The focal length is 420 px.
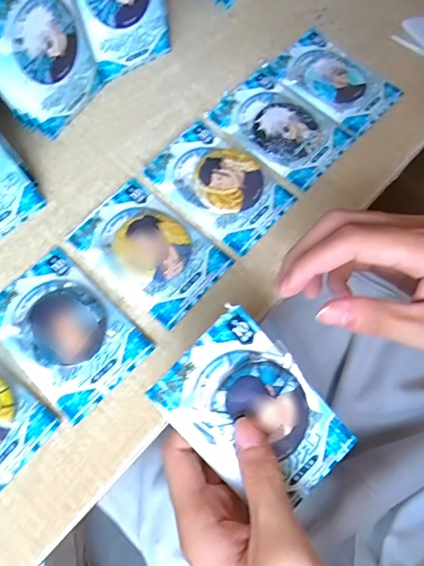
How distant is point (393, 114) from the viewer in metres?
0.371

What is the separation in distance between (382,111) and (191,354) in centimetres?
27.3

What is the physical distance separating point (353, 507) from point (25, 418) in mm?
269

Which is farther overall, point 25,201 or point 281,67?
point 281,67

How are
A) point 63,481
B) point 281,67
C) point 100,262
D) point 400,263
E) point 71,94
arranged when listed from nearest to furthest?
point 400,263 < point 63,481 < point 100,262 < point 71,94 < point 281,67

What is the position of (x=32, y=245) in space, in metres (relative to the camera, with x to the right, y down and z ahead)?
(-0.131, -0.028, 0.309)

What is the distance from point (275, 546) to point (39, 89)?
31.8 cm

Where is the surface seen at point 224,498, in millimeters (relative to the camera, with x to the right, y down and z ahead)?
(7, 111, 218)

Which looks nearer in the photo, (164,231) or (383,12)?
(164,231)

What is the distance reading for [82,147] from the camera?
33.7 cm

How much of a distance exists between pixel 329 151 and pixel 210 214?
0.373 feet

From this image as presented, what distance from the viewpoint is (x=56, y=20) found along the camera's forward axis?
0.288 m

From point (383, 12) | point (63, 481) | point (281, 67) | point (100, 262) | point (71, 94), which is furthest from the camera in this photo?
point (383, 12)

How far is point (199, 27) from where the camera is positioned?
0.386 meters

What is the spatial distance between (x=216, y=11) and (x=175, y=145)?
15.8 centimetres

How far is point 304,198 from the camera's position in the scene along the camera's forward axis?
33.0 centimetres

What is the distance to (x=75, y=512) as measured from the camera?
0.252 meters

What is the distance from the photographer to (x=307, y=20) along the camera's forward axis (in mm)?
397

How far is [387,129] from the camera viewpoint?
366mm

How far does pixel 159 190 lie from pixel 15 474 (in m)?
0.214

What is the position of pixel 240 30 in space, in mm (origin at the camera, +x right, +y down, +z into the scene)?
(26, -232, 390)

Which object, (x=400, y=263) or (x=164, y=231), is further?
(x=164, y=231)

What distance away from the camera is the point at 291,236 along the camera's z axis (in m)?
0.323
